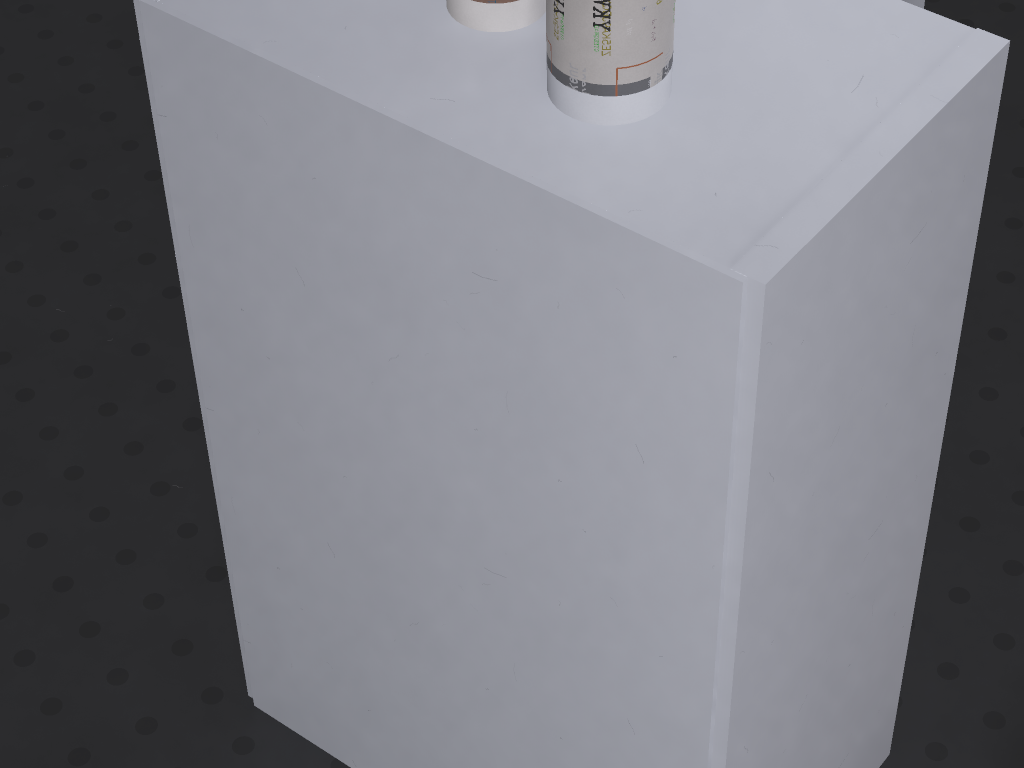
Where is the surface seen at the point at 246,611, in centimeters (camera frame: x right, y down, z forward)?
(-15.4, 13.2, 128.3)

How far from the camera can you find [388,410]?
106.0cm

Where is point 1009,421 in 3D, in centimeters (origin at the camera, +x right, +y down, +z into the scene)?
(33.9, 2.6, 151.2)

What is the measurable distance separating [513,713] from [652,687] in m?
0.122

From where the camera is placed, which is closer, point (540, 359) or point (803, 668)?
point (540, 359)

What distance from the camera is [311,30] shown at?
971 millimetres

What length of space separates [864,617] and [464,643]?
8.18 inches

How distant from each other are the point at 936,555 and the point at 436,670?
40.1 cm

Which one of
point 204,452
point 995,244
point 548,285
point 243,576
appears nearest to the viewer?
point 548,285

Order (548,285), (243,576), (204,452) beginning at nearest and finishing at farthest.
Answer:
(548,285)
(243,576)
(204,452)

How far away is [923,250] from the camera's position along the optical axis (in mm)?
979

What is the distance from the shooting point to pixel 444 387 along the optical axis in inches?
40.10

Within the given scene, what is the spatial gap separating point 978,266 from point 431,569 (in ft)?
2.156

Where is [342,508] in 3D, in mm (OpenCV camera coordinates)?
(-87, 64, 1143)

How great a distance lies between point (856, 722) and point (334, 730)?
0.305 meters

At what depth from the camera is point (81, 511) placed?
146.8 centimetres

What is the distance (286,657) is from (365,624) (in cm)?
10.3

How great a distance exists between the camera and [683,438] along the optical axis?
92.9 centimetres

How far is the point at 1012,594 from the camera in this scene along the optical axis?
4.602 feet

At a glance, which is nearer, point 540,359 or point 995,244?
point 540,359

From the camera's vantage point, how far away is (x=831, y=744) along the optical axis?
3.945 ft

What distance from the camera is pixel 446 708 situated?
3.934ft

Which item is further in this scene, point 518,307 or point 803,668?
point 803,668
